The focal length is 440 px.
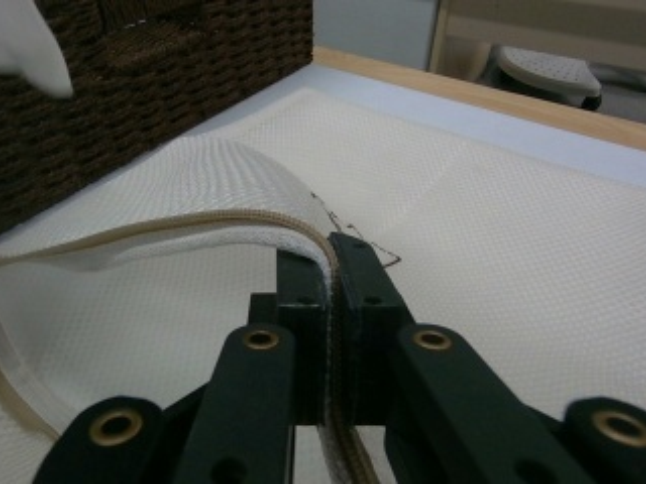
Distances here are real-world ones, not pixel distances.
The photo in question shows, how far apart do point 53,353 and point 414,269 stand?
182 millimetres

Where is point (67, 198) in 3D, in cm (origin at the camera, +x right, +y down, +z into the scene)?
(-17.4, -3.0, 28.3)

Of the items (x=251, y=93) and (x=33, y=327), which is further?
(x=251, y=93)

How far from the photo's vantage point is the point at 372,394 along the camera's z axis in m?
0.08

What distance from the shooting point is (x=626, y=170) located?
1.015ft

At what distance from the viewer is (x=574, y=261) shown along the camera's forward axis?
0.24 meters

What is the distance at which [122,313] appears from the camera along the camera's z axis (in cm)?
21.0

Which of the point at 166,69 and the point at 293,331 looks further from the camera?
the point at 166,69

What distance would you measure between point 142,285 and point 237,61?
0.735 ft

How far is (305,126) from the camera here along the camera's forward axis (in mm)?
352

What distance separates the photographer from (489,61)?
1.75m

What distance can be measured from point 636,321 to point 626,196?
4.15 inches

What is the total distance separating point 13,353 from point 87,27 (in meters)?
0.19

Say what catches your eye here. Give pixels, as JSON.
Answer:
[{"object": "mesh bag", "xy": [513, 263]}]

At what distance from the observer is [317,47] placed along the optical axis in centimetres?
48.5

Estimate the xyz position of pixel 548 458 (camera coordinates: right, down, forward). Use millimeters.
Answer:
(24, 24, 50)

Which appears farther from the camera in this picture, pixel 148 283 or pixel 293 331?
pixel 148 283

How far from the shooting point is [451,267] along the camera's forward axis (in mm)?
240
